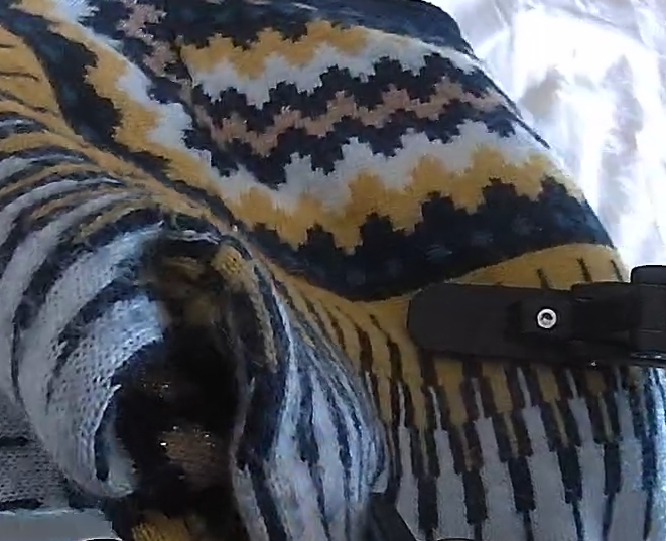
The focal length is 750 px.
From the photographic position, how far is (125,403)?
0.106 metres

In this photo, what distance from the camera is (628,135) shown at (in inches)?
22.41

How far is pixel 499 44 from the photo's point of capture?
480mm

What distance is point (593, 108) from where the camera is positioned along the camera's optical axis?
1.784ft

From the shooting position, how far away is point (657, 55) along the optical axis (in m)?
0.748

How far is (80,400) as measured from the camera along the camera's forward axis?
0.105 meters

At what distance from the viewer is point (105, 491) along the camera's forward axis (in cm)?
10.4

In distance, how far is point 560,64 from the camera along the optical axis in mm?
528

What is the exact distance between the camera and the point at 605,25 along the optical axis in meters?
0.648

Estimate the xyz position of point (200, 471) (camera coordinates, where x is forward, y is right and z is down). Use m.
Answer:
(0.106, -0.019, 0.029)

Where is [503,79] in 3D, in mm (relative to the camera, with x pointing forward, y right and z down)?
(466, 110, -124)

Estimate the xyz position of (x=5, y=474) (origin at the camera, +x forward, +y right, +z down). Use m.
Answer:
(0.135, -0.065, 0.040)
